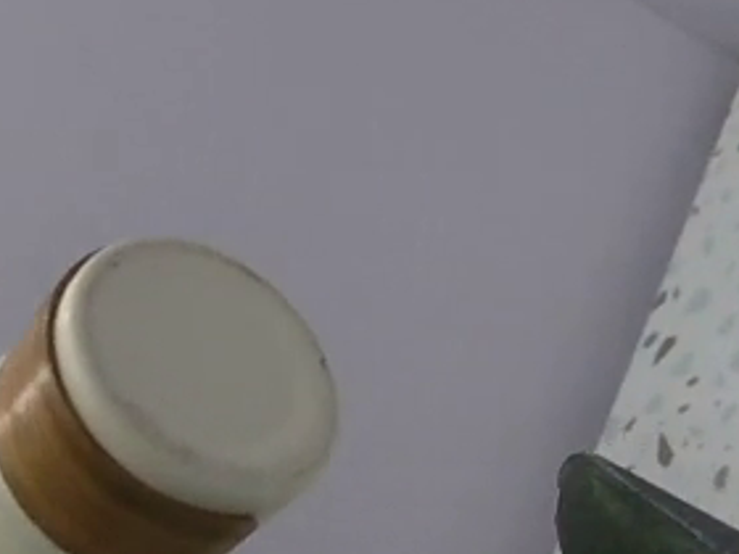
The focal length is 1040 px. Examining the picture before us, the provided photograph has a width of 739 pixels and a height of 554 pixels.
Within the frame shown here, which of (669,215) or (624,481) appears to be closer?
(624,481)

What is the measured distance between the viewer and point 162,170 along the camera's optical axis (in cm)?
75.1

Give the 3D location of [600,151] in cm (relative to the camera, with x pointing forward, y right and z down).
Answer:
(85.6, 18.1, -9.8)

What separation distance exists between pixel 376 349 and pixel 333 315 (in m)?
0.041

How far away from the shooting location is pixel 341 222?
0.786 metres

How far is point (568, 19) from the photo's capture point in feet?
2.828

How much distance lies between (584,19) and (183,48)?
325 millimetres

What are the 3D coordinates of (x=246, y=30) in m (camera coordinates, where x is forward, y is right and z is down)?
(0.782, -0.093, -0.183)

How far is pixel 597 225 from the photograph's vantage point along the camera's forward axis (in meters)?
0.849

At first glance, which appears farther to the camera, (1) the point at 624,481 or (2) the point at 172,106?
(2) the point at 172,106

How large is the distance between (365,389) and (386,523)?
0.102m

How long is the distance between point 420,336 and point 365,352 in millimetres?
45

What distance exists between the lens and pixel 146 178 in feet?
2.451

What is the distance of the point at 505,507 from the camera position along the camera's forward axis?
798 mm

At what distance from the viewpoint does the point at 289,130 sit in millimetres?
783

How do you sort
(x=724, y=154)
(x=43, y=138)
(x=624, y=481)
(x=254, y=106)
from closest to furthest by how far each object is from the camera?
(x=624, y=481) < (x=43, y=138) < (x=254, y=106) < (x=724, y=154)

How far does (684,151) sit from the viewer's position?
2.884 feet
